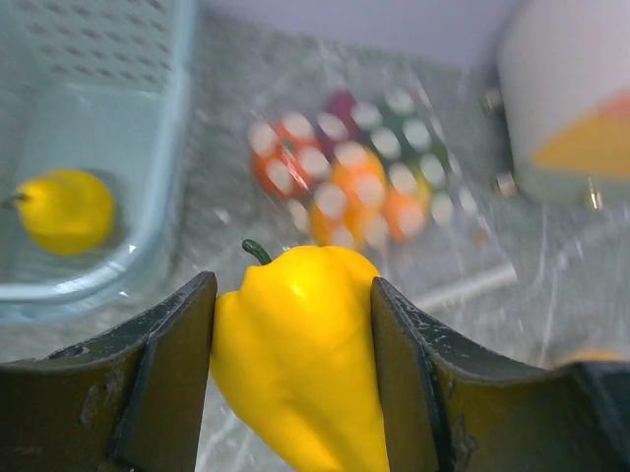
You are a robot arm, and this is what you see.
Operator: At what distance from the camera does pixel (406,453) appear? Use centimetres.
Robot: 9.1 centimetres
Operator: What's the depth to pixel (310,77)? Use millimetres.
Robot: 485 millimetres
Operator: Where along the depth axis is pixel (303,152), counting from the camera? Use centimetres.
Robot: 36.4 centimetres
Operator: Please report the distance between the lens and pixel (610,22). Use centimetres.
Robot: 31.7 centimetres
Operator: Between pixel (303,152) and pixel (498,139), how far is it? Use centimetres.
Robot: 29.8 centimetres
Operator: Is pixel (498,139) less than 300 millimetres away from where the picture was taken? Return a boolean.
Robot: False
